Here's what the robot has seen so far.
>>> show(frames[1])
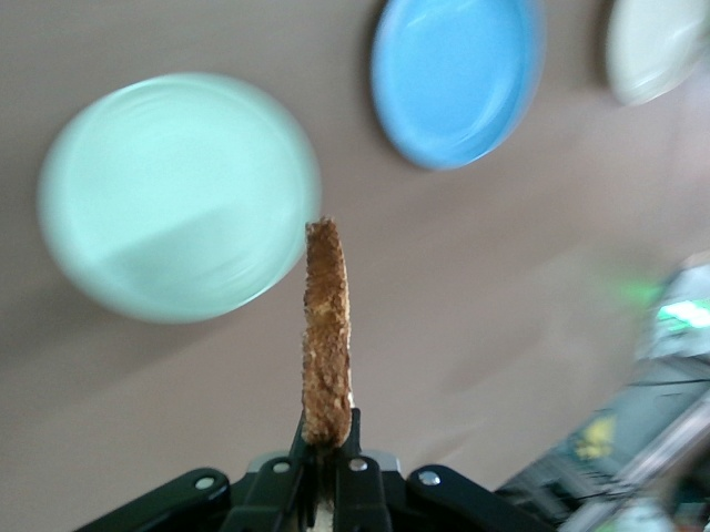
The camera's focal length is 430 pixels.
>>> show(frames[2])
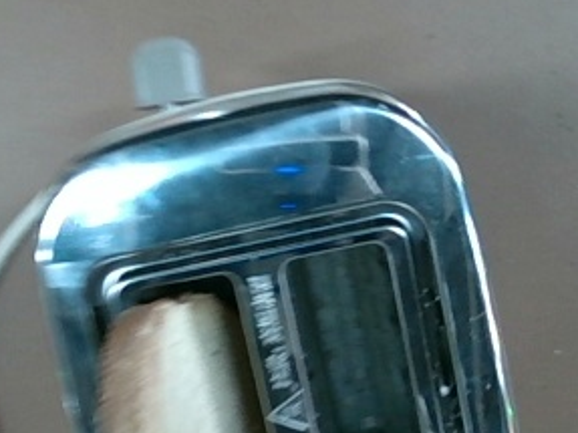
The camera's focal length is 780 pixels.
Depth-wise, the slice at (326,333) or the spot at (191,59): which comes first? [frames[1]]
the slice at (326,333)
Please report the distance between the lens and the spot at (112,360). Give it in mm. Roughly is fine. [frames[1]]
390 mm
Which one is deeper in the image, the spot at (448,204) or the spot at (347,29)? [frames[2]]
the spot at (347,29)
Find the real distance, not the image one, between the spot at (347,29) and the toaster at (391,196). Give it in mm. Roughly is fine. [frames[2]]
198 mm
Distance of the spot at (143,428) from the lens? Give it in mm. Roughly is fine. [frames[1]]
430 mm
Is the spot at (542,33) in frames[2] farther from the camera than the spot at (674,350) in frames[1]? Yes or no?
no
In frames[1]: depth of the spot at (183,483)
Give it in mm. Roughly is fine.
109 mm
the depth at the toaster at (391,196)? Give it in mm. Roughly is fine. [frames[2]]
261 mm
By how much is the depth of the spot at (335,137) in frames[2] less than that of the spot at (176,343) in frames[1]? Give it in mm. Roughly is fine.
158 mm
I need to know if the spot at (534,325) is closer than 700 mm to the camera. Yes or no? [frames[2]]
yes
